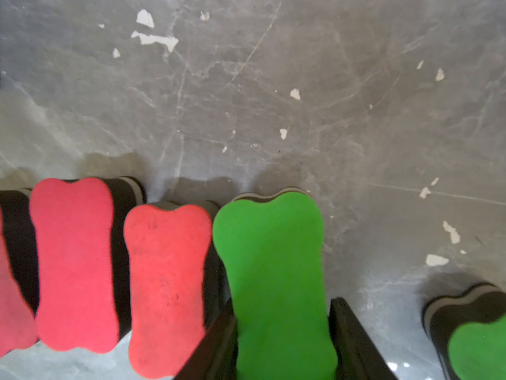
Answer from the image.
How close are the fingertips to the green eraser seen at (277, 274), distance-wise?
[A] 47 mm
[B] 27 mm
[B]
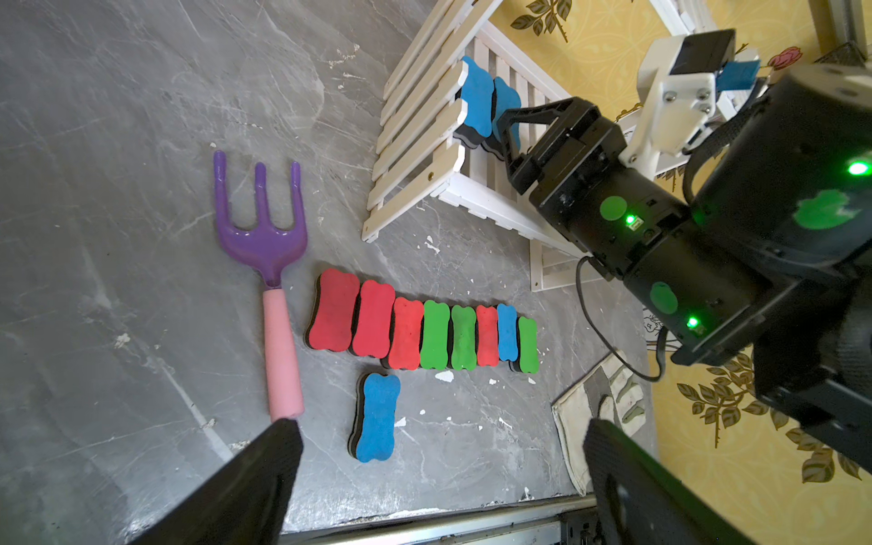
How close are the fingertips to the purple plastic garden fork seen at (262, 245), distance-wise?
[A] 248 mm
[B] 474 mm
[A]
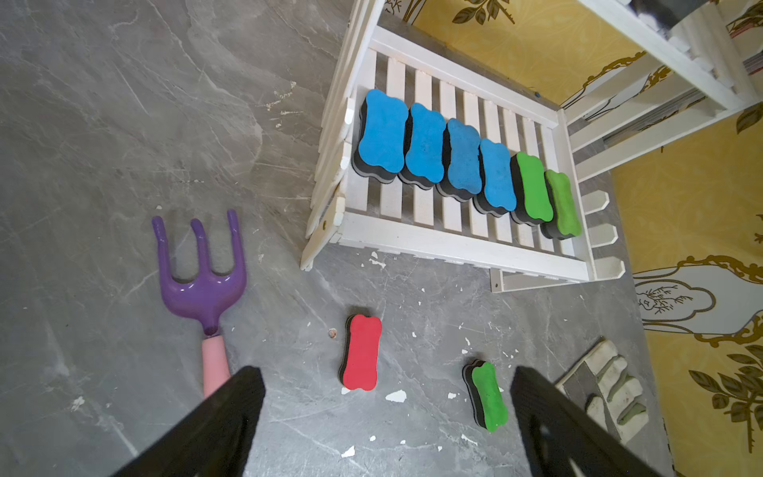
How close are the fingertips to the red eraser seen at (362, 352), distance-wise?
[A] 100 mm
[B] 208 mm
[B]
